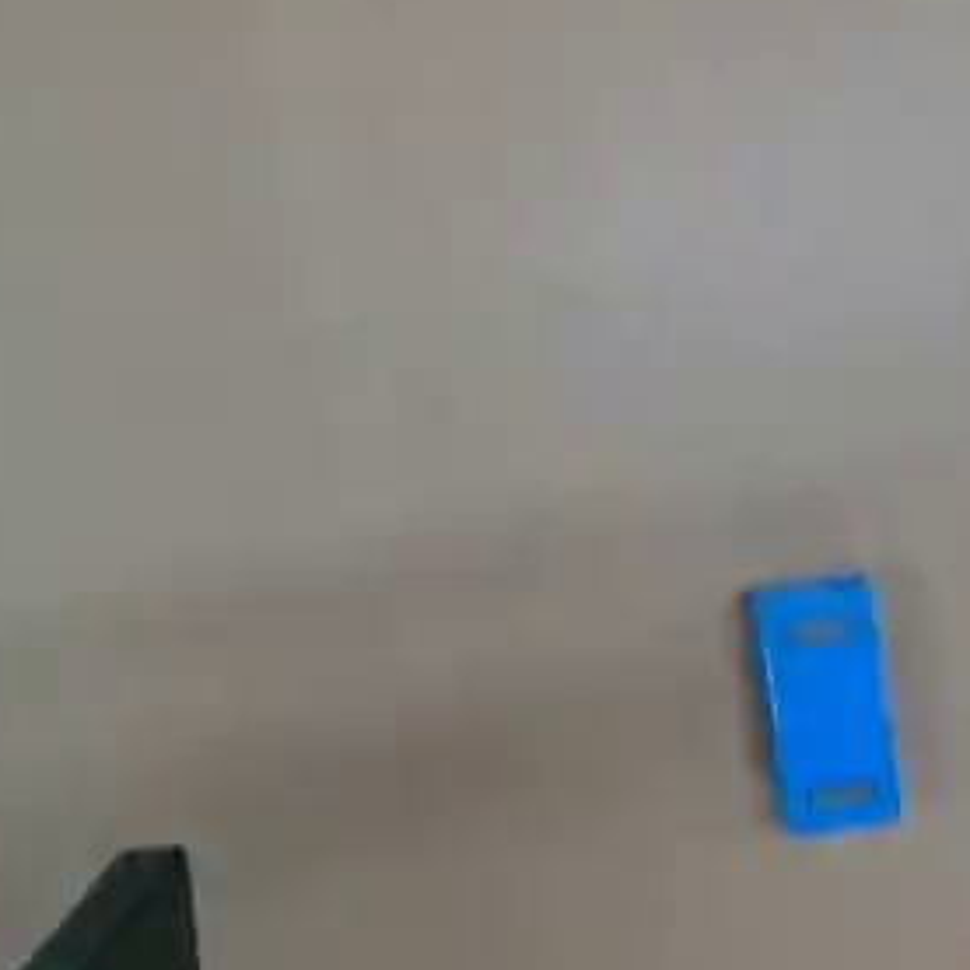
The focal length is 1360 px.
Please tell me the depth of the blue rectangular eraser @ column 835, row 772 as seen from the camera.
(1) 60 cm
(2) 89 cm
(1)
Can you estimate how wide the blue rectangular eraser @ column 835, row 772 actually is?
(1) 11 cm
(2) 5 cm
(2)
What is the true length of the blue rectangular eraser @ column 835, row 772, not its size in pixels?
(1) 11 cm
(2) 21 cm
(3) 38 cm
(1)
